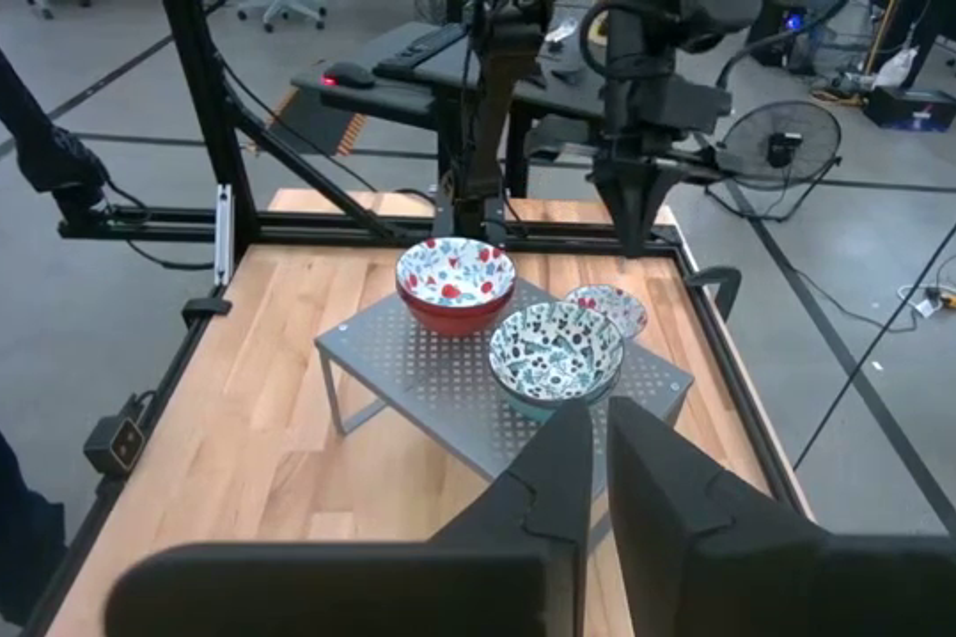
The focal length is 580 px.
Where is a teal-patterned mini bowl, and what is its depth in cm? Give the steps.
Pixel: (557, 343)
Edges: (496, 378), (619, 333)
Size in the image = sqrt((619 - 496)^2 + (378 - 333)^2) = 131 px
Real size: about 11.4 cm
Depth = focal length * real size / size in the image = 580 * 11.4 / 131 = 50.5 cm
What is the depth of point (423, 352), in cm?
57.9
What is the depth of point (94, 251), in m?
2.060
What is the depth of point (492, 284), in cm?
58.7
